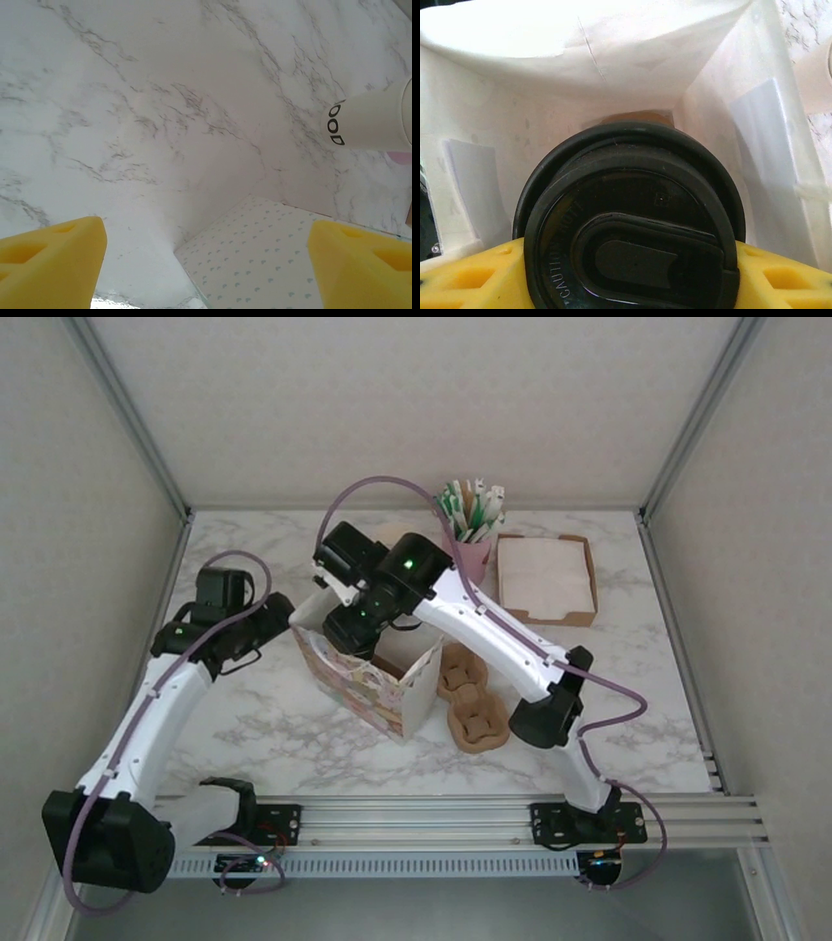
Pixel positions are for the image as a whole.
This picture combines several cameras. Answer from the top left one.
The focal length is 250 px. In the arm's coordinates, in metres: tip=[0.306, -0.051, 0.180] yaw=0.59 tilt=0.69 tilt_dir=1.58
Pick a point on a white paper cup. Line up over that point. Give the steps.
White paper cup: at (367, 122)
Spot straight below the gripper: (137, 191)
Error right in the image: about 0.239 m
Error up in the image: about 0.076 m
Image right, in the arm's axes = (cos(yaw), sin(yaw)) = (cos(0.59), sin(0.59)) = (0.831, 0.556)
Image up, in the arm's axes = (-sin(yaw), cos(yaw)) = (-0.556, 0.831)
Move = error right * image right + error up * image up = 0.239 * (0.831, 0.556) + 0.076 * (-0.556, 0.831) = (0.156, 0.196) m
Goal = tip + move = (0.306, -0.051) + (0.156, 0.196) = (0.462, 0.145) m
Length of the move = sqrt(0.156^2 + 0.196^2) = 0.251 m
Lined up already (within 0.02 m)? 0.251 >= 0.02, so no
